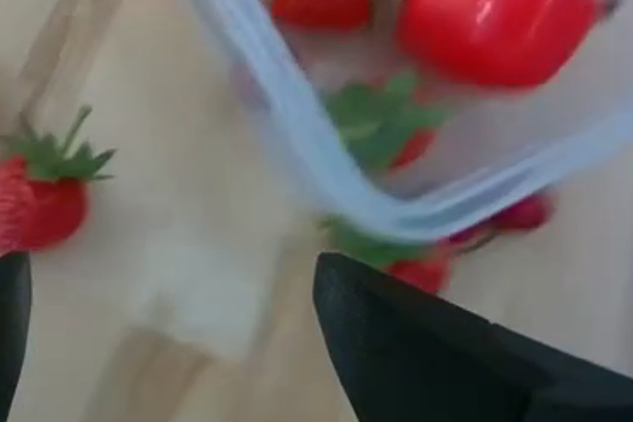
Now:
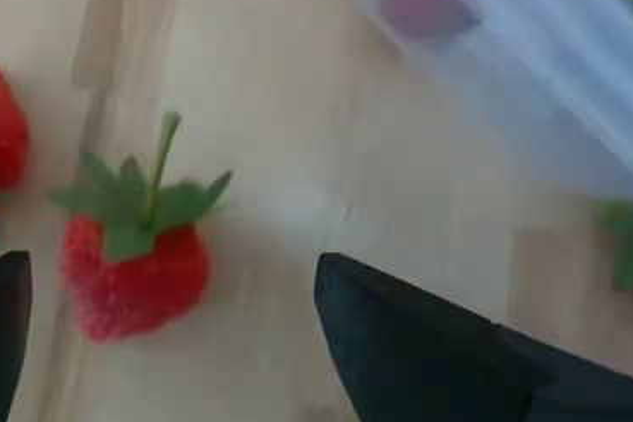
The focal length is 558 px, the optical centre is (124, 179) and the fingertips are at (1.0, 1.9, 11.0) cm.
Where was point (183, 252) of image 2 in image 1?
[71, 197]
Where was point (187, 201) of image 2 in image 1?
[82, 162]
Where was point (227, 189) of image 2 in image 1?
[109, 162]
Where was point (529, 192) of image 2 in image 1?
[285, 206]
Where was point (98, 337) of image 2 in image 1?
[4, 243]
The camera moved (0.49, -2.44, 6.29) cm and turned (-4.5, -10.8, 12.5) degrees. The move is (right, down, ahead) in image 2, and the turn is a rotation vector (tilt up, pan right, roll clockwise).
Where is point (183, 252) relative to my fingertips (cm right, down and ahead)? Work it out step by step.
In image 1: (71, 197)
Lens distortion: small
Corrected for the turn = (71, 197) rotated by (4.5, 10.8, -12.5) degrees = (176, 153)
Shift in y = 153 - 252 = -99 px
Pixels from centre = 153 - 179 = -26 px
Depth = (focal length · move down - pixels from centre · move ahead) / shift = (558 · (-2.44) - (-26) · 6.29) / (-99) = (-1361.52 - (-163.54)) / (-99) = -1197.98 / (-99) = 12.1 cm
Right of the camera = (x - centre x) · depth / focal length = (183 - 124) · 12.1 / 558 = 1.3 cm
Down from the camera = (y - centre y) · depth / focal length = (252 - 179) · 12.1 / 558 = 1.6 cm
Offset = (right, down, depth) - fingertips = (1.3, 1.6, 12.1) - (1.0, 1.9, 11.0) = (0.3, -0.3, 1.1) cm
Between the fingers? maybe
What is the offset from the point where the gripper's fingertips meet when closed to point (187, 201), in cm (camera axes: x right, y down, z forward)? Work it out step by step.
In image 1: (82, 162)
Lens distortion: small
Corrected for the turn = (82, 162) rotated by (4.5, 10.8, -12.5) degrees = (179, 116)
Shift in y = 116 - 201 = -85 px
Pixels from centre = 116 - 179 = -63 px
Depth = (focal length · move down - pixels from centre · move ahead) / shift = (558 · (-2.44) - (-63) · 6.29) / (-85) = (-1361.52 - (-396.27)) / (-85) = -965.25 / (-85) = 11.4 cm
Right of the camera = (x - centre x) · depth / focal length = (187 - 124) · 11.4 / 558 = 1.3 cm
Down from the camera = (y - centre y) · depth / focal length = (201 - 179) · 11.4 / 558 = 0.4 cm
Offset = (right, down, depth) - fingertips = (1.3, 0.4, 11.4) - (1.0, 1.9, 11.0) = (0.3, -1.5, 0.4) cm
Between the fingers? maybe
